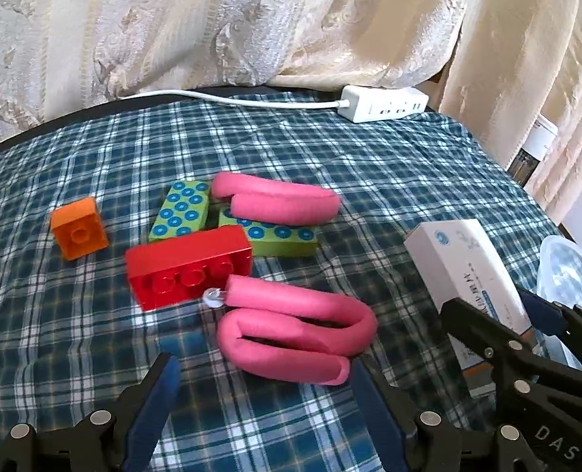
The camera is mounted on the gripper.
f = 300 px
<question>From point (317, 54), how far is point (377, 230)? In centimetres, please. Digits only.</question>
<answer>30.1</answer>
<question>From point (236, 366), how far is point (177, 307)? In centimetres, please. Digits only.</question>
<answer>4.7</answer>
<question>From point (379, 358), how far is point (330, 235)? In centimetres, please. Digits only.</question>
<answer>9.2</answer>
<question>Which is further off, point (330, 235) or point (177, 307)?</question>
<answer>point (330, 235)</answer>
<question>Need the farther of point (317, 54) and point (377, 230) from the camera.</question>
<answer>point (317, 54)</answer>
